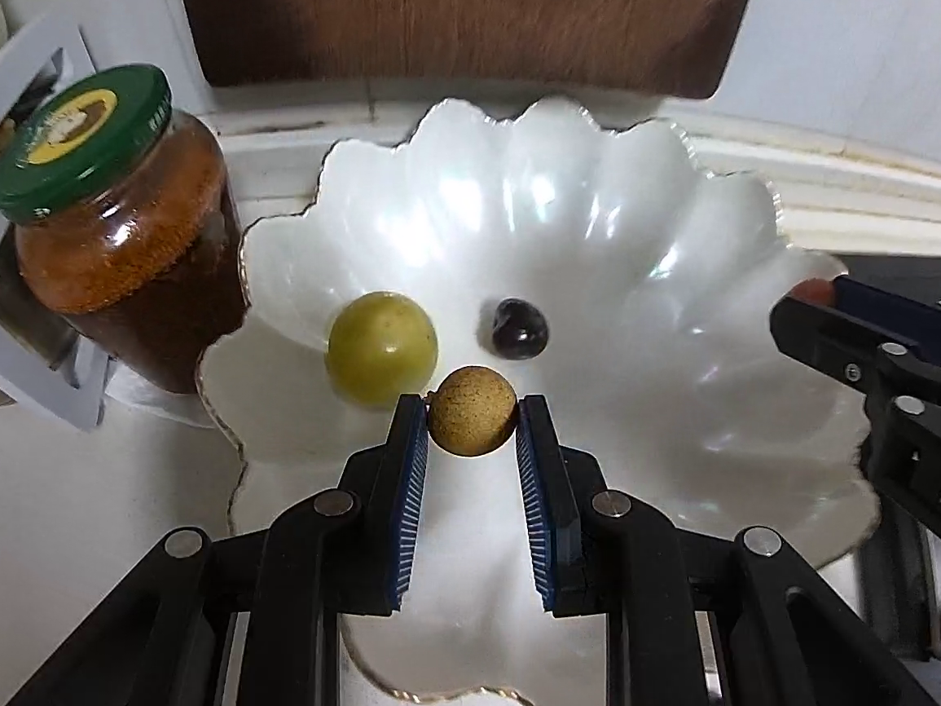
If you guide a person sharing the camera's view toward the white scalloped bowl located at <640, 234> by clock directions, with 12 straight ahead, is it closer to 3 o'clock or 9 o'clock?
Answer:
3 o'clock
Would the green fruit located at <381, 350> take up less of the picture if it were relocated to the round tan longan's position?
Answer:
no
